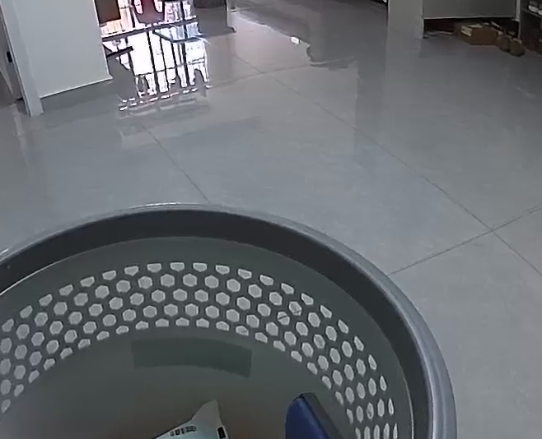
**Question:** What's the distance between the spot at column 317, row 72 and the spot at column 385, row 44 (m)?
**Answer:** 0.75

**Question:** Locate a grey perforated basket and estimate the distance from the camera (m). Not visible? Then just say skip.
**Answer:** column 175, row 249, 0.31 m

